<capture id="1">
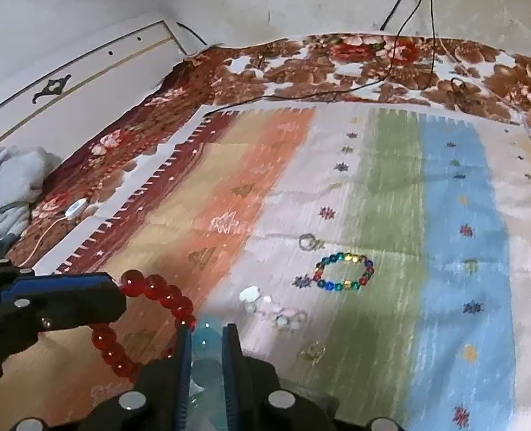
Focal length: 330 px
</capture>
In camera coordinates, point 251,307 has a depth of 0.341 m.
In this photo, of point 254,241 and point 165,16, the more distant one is point 165,16.
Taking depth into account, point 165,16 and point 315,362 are 1.334 m apart.
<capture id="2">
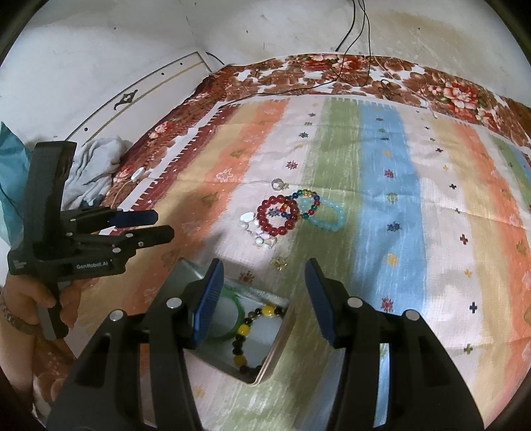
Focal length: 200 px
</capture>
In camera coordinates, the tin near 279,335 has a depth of 0.156 m.
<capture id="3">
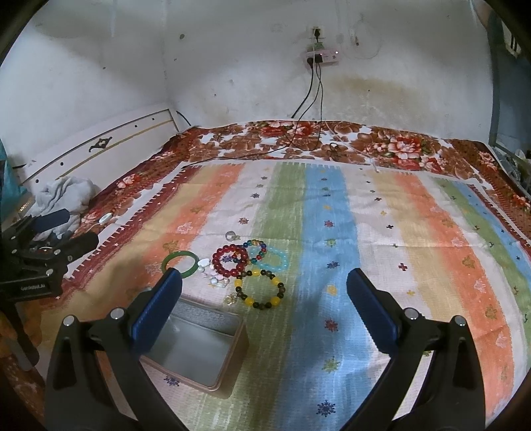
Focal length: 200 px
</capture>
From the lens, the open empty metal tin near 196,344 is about 0.224 m away.
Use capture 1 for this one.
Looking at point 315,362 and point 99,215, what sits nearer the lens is point 315,362.
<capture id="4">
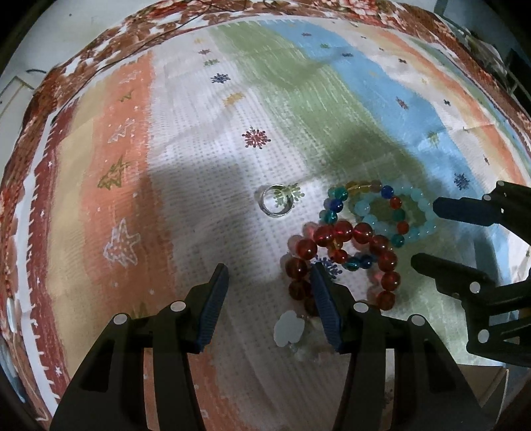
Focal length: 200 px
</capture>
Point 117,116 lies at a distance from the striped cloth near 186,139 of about 0.134 m.
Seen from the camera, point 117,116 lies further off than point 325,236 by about 0.058 m.
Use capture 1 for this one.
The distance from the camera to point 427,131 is 0.573 m.
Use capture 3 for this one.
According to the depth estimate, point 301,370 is 0.188 m from the camera.
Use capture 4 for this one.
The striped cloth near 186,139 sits 0.159 m from the camera.
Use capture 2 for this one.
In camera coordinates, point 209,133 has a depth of 0.577 m.
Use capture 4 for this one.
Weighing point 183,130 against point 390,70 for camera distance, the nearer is point 183,130.
